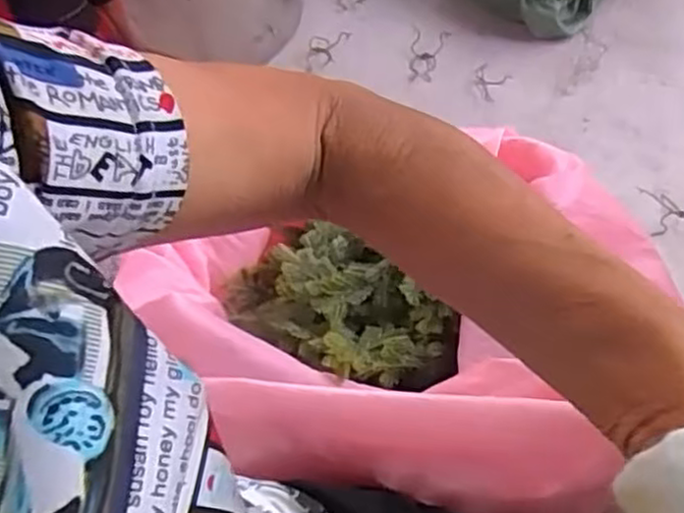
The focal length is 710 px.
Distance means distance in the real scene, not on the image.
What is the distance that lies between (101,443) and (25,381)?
25 mm

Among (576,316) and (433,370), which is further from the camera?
(433,370)

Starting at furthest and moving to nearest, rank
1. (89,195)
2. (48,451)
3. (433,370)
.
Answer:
1. (433,370)
2. (89,195)
3. (48,451)

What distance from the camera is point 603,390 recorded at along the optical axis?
200 mm

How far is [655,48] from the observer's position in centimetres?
140.9

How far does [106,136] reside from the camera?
9.26 inches

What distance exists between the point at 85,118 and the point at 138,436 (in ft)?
0.32

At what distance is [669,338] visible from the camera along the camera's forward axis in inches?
7.26

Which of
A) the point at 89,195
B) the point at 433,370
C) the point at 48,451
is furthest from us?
the point at 433,370

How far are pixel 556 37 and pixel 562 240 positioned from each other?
4.560 feet

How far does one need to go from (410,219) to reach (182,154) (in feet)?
0.27

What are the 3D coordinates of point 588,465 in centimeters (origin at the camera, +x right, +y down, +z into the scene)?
(18.3, 15.4, 49.8)

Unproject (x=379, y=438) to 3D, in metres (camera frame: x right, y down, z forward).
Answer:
(0.031, 0.132, 0.521)

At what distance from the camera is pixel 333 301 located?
2.027 ft

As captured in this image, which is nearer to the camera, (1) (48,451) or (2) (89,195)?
(1) (48,451)

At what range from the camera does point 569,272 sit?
0.21m

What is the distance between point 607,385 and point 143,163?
0.16 m

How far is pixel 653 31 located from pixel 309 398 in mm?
1266

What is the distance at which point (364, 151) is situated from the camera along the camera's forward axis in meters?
0.28

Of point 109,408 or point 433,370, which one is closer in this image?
point 109,408

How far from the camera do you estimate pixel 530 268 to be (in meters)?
0.23

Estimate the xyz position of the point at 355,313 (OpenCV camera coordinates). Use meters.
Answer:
(0.017, 0.050, 0.633)

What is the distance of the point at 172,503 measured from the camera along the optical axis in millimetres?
219
